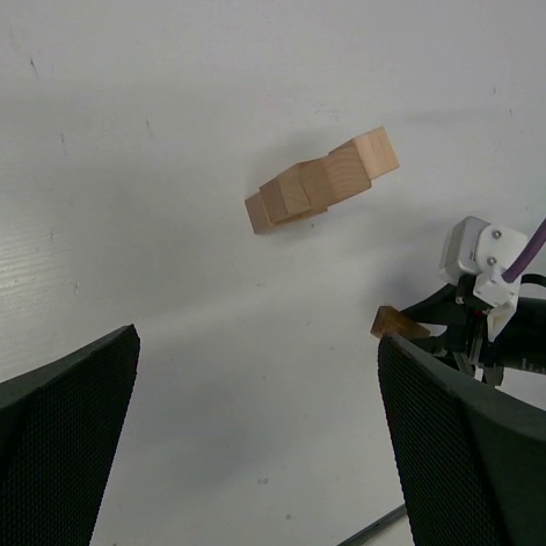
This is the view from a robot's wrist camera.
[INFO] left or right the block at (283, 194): Right.
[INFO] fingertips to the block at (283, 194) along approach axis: 17.8 cm.
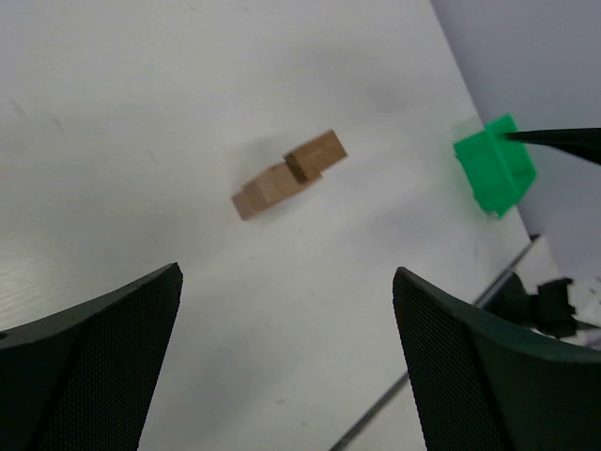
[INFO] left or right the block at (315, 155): Right.
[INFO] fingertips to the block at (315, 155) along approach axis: 19.2 cm.
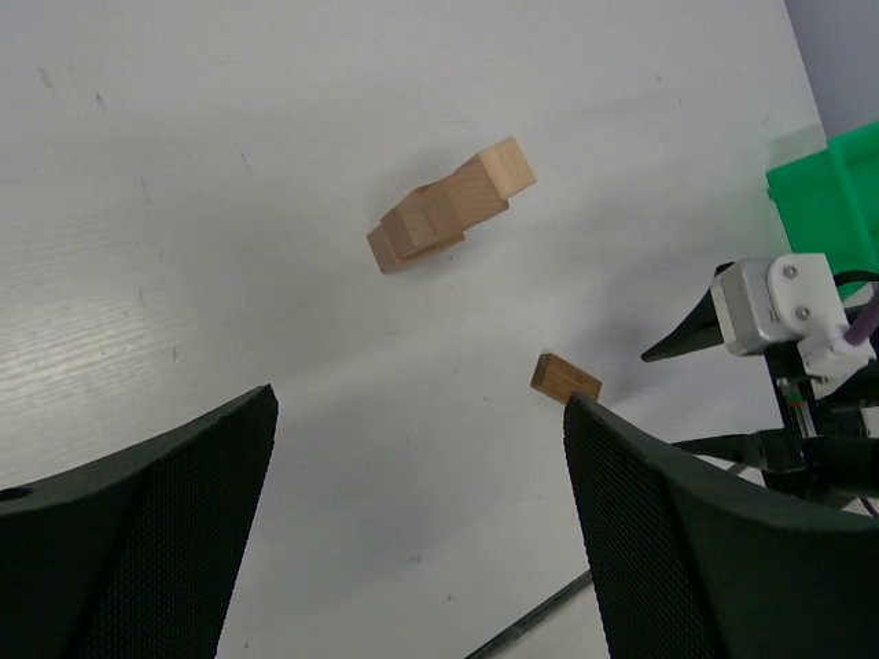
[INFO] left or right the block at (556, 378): Right.
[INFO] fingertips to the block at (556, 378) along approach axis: 16.8 cm.
